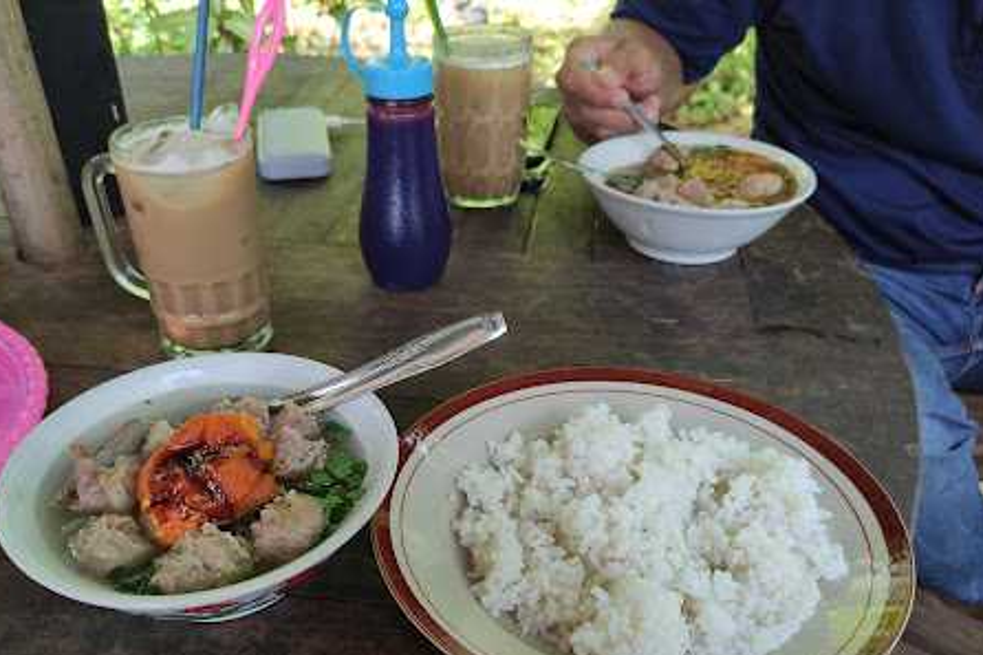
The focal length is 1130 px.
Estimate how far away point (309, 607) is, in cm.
47.9
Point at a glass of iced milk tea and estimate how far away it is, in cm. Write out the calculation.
Location: (186, 232)
Edge pixels: (144, 124), (232, 349)
Size in the image = √((232 - 144)² + (349 - 124)²) = 242 px
Physical size ≈ 12.9 cm
Depth = focal length · physical size / size in the image = 1130 · 12.9 / 242 = 60.2 cm
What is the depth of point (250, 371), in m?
0.54
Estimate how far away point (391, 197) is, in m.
0.66
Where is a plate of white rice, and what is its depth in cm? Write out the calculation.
Location: (642, 550)
Edge pixels: (386, 501), (911, 598)
Size in the image = √((911 - 386)² + (598 - 501)²) = 534 px
Physical size ≈ 22.6 cm
Depth = focal length · physical size / size in the image = 1130 · 22.6 / 534 = 47.8 cm
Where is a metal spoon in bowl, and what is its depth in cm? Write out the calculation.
Location: (400, 362)
Edge pixels: (272, 409), (505, 323)
Size in the image = √((505 - 272)² + (409 - 323)²) = 248 px
Physical size ≈ 11.6 cm
Depth = focal length · physical size / size in the image = 1130 · 11.6 / 248 = 52.9 cm
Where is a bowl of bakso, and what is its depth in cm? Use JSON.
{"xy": [192, 486], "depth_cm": 47.6}
